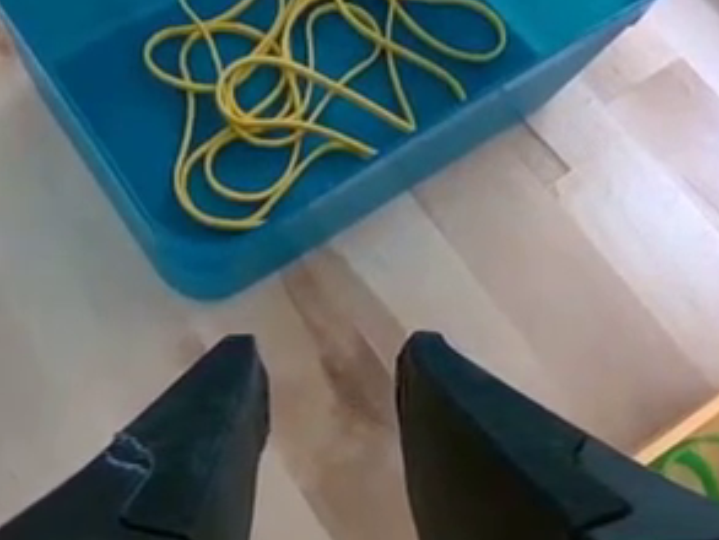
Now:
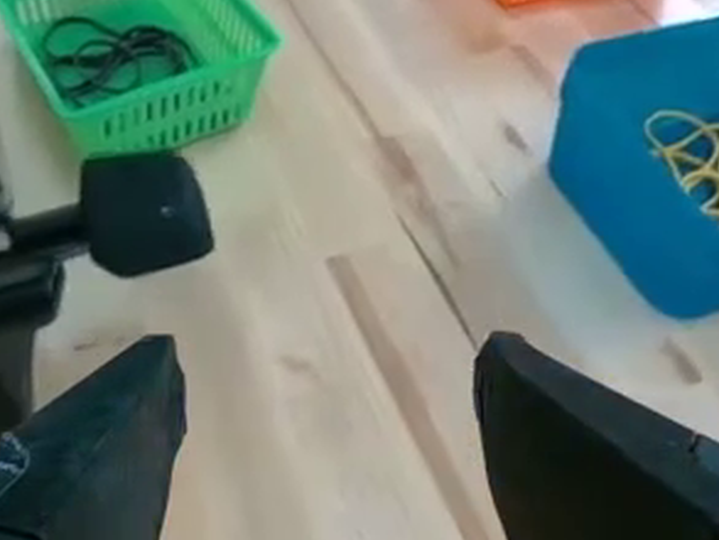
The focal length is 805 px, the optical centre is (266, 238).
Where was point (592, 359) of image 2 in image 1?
[76, 396]
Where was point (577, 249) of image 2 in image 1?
[73, 213]
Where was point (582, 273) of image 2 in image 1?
[76, 253]
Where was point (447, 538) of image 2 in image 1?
out of view
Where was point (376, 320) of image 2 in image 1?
out of view
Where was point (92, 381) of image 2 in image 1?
on the gripper
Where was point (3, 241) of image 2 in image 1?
out of view
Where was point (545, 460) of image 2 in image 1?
on the gripper
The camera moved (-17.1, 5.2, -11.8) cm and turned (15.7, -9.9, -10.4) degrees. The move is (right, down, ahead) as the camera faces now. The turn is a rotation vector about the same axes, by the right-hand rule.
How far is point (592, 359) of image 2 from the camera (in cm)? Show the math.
Same point in image 1: (76, 396)
Lens distortion: small
Corrected for the turn = (76, 396) rotated by (-15.7, 9.9, 10.4) degrees = (160, 607)
Parallax in x = 160 - 592 = -432 px
Pixels from centre = 160 - 266 = -106 px
Depth = (focal length · move right - pixels from centre · move ahead) / parallax = (805 · (-17.1) - (-106) · (-11.8)) / (-432) = (-13765.5 - 1250.8) / (-432) = -15016.3 / (-432) = 34.8 cm
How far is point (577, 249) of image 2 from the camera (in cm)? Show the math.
Same point in image 1: (73, 213)
Lens distortion: small
Corrected for the turn = (73, 213) rotated by (-15.7, 9.9, 10.4) degrees = (200, 412)
Parallax in x = 200 - 577 = -377 px
Pixels from centre = 200 - 266 = -66 px
Depth = (focal length · move right - pixels from centre · move ahead) / parallax = (805 · (-17.1) - (-66) · (-11.8)) / (-377) = (-13765.5 - 778.8) / (-377) = -14544.3 / (-377) = 38.6 cm
